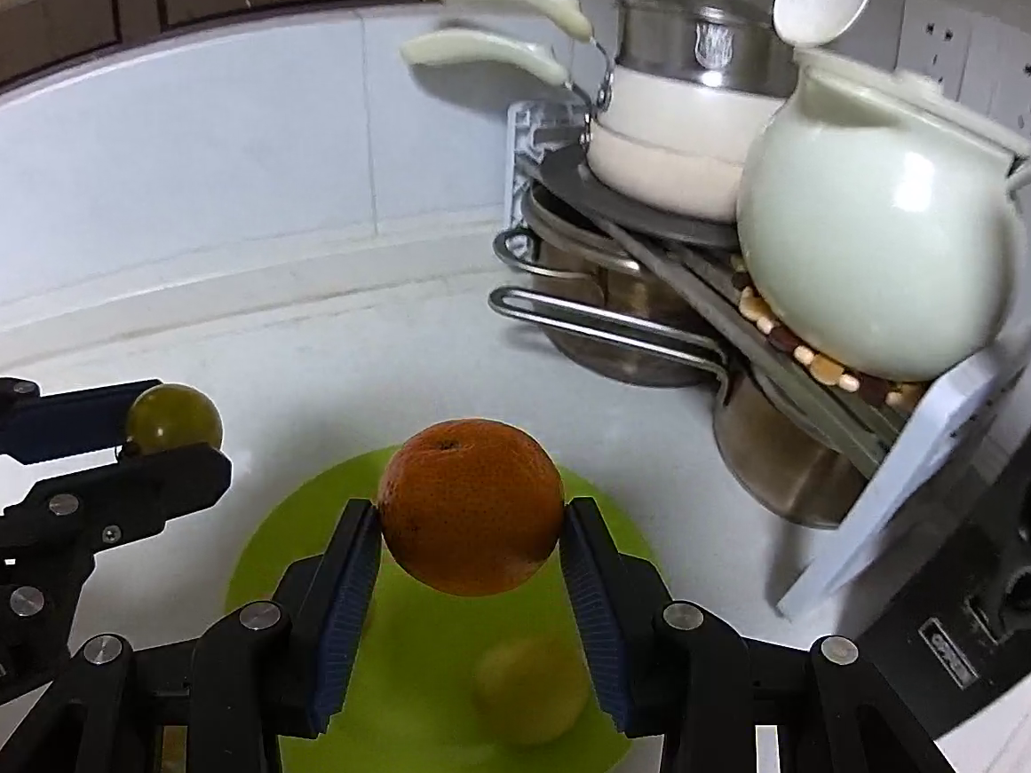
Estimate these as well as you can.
If a ripple spread out evenly in all directions from the camera, which object would it pass first, the yellow fruit at pixel <528, 685> or the large orange at pixel <469, 497>?
the large orange
Calling sorted(objects, key=lambda o: o.y) on pixel coordinates with y pointing down, which is first, the large orange at pixel <469, 497> or the yellow fruit at pixel <528, 685>?
the large orange
Were both items moved onto the same ray from the camera without changing their distances, which would be the occluded one, the large orange at pixel <469, 497> or the yellow fruit at pixel <528, 685>?
the yellow fruit
